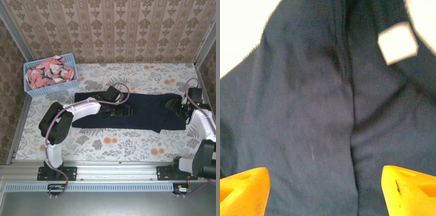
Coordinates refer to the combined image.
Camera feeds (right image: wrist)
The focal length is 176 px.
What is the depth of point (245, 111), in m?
0.259
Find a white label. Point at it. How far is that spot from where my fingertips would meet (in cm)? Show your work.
Where the fingertips would meet: at (325, 174), depth ≈ 9.3 cm
White label: at (397, 42), depth ≈ 15.9 cm
Ahead = object depth − fingertip depth = 15.9 − 9.3 = 6.6 cm
Right of the fingertips ≈ 6.6 cm
Down from the fingertips ≈ -9.5 cm
Total distance = √(ahead² + right² + down²) = √(6.6² + 6.6² + (-9.5)²) = 13.3 cm
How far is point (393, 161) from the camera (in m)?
0.171
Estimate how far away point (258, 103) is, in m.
0.245
